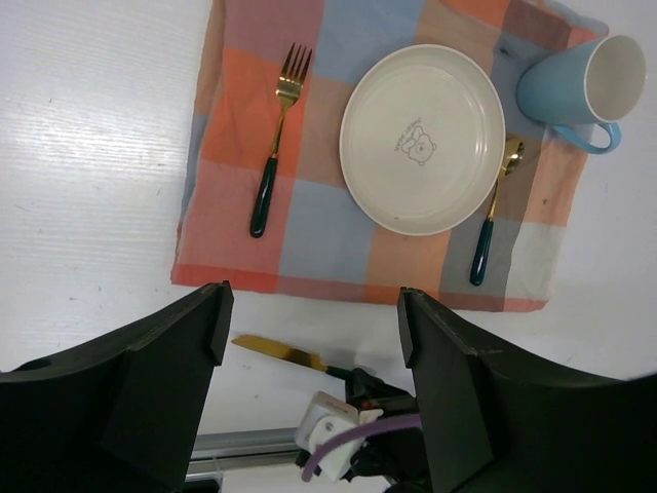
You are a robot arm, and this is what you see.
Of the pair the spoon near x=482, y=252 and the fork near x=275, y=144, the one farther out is the spoon.
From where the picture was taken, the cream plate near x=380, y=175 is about 44.4 centimeters away.
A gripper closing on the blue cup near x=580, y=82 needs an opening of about 10.6 centimeters.
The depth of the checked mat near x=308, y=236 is 43.7 centimeters.
